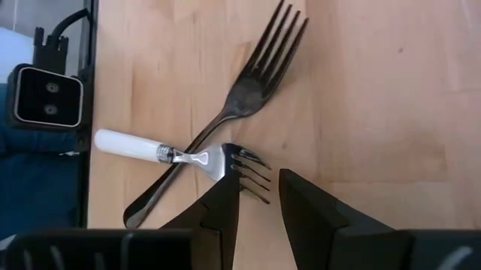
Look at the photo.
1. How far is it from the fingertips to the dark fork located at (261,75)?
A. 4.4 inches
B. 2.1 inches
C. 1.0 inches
B
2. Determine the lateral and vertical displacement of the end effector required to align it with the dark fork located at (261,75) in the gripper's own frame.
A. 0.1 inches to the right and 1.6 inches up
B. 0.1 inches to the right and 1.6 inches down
A
